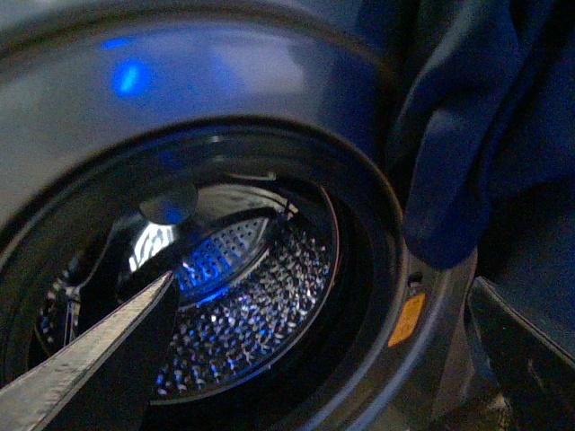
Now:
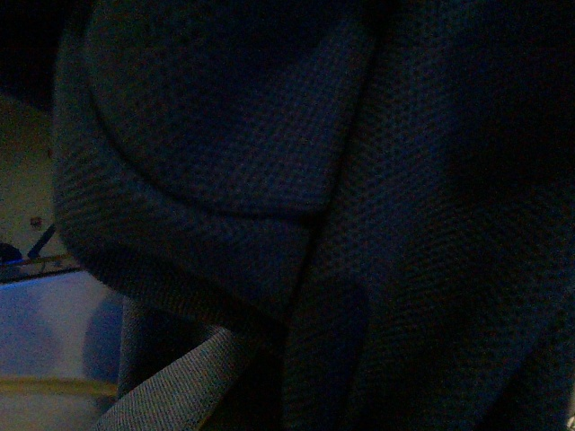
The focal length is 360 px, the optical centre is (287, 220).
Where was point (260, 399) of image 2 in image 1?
on the gripper
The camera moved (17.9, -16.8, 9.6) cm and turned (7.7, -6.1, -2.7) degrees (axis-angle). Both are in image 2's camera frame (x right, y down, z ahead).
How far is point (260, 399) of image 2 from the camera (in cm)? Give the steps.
Same point in image 1: it moves with the camera, so can't triangulate
Estimated depth ~ 5.8 cm
